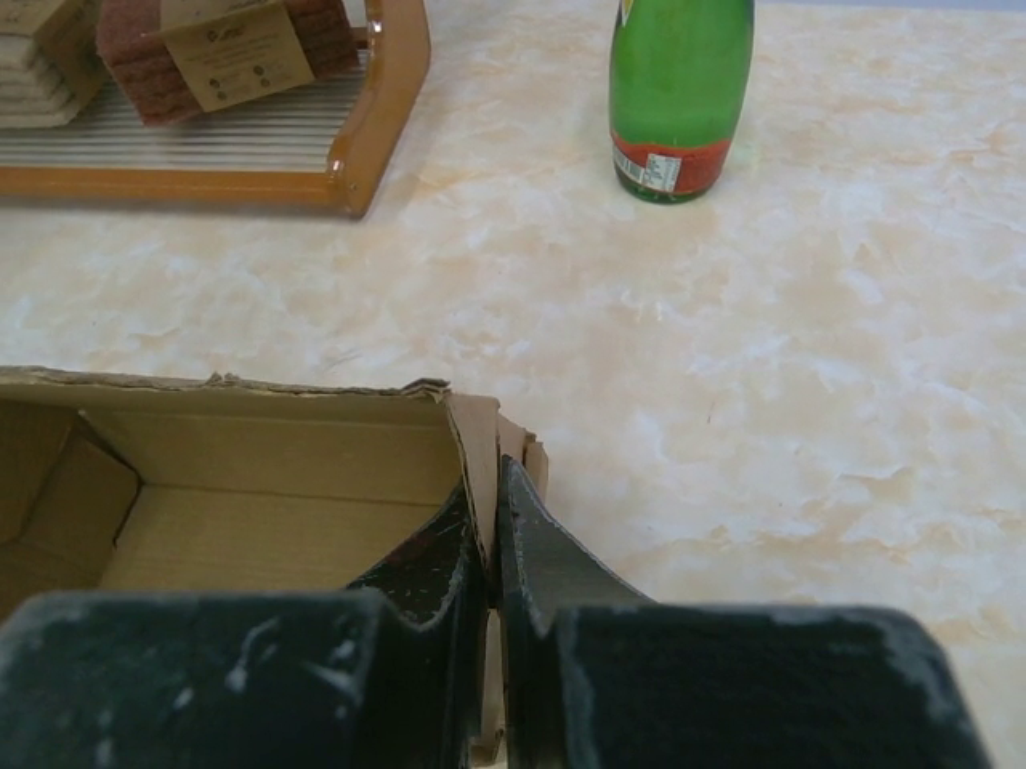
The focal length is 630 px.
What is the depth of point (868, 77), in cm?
40.4
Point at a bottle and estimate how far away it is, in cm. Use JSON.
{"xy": [682, 52], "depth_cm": 28.3}
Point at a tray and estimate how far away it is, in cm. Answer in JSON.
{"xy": [311, 144], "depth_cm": 41.0}
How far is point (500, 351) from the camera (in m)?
0.301
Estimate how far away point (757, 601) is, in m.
0.225
